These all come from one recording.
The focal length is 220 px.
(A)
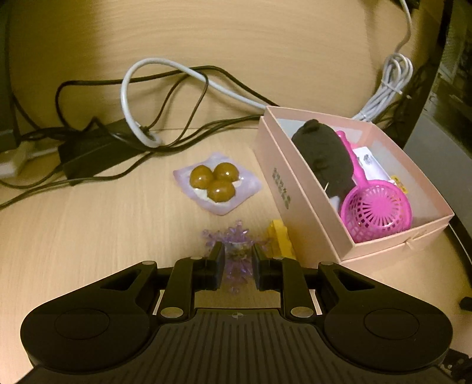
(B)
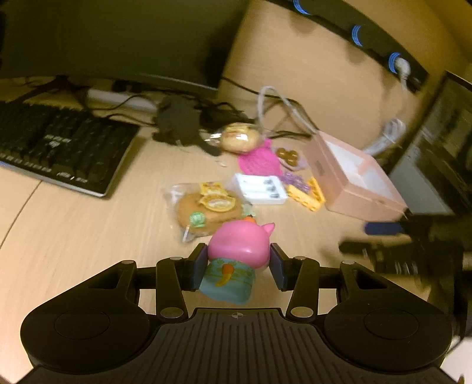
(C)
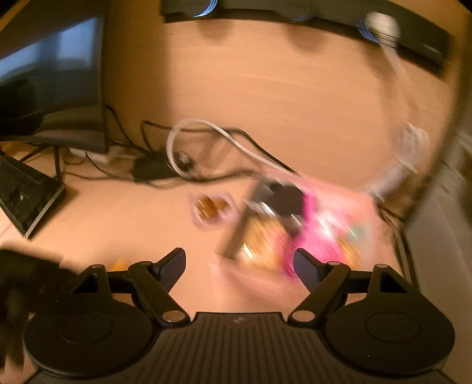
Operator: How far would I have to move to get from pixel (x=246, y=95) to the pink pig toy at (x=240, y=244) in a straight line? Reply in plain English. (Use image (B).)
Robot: Approximately 43.7 cm.
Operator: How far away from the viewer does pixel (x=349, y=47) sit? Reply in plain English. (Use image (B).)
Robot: Around 39.0 cm.
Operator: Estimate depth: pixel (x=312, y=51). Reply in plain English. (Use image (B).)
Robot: About 40.6 cm.
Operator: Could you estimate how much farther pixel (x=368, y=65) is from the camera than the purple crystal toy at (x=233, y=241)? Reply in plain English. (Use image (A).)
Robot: I'd say 9.5 cm.
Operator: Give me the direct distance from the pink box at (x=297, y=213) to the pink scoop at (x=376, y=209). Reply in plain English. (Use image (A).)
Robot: 8.2 cm or so.
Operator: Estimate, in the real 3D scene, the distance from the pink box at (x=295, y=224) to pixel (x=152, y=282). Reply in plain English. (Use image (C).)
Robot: Looks like 22.3 cm.
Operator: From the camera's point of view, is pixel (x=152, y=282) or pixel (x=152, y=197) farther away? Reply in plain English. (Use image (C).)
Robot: Looks like pixel (x=152, y=197).
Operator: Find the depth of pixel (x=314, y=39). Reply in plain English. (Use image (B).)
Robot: It's 38.4 cm away.
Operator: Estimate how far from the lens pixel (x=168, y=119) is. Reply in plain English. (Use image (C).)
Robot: Looks like 41.5 cm.
